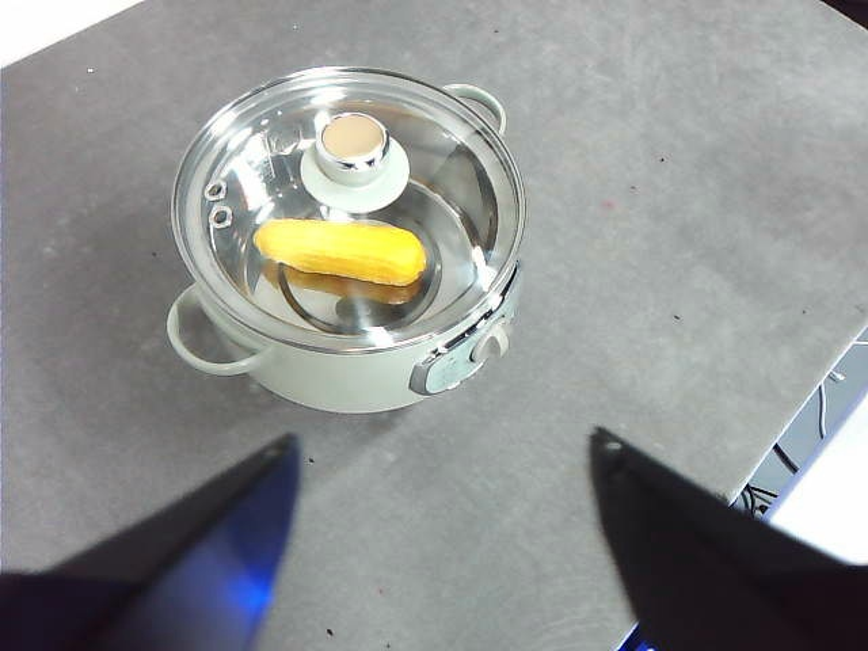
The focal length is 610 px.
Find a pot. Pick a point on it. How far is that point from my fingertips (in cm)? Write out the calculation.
Where the fingertips would meet: at (443, 450), depth ~ 13.3 cm
Pot: at (347, 373), depth ~ 40.0 cm
Forward = object depth - fingertip depth = 40.0 - 13.3 = 26.7 cm
Right of the fingertips ~ -6.3 cm
Down from the fingertips ~ 0.4 cm
Straight-line distance = sqrt(forward**2 + right**2 + down**2) = sqrt(26.7**2 + (-6.3)**2 + 0.4**2) = 27.4 cm
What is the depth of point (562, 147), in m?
0.642
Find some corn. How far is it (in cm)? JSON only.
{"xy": [339, 251], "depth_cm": 45.0}
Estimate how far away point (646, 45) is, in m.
0.719
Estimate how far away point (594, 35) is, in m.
0.720
